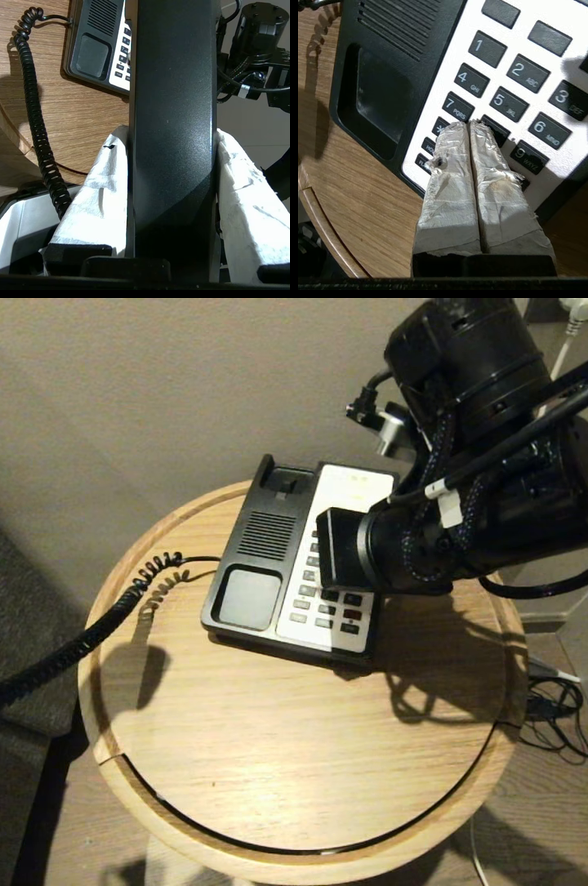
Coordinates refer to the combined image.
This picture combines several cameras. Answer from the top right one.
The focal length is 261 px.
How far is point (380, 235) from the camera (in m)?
0.23
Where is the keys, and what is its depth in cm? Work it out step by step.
Pixel: (509, 105)
Edges: (494, 95), (522, 113)
Size in the image = √((522 - 494)² + (113 - 95)²) = 33 px
True size ≈ 1.5 cm
Distance = focal length · true size / size in the image = 261 · 1.5 / 33 = 11.9 cm
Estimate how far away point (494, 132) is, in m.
0.12
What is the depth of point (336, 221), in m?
0.25
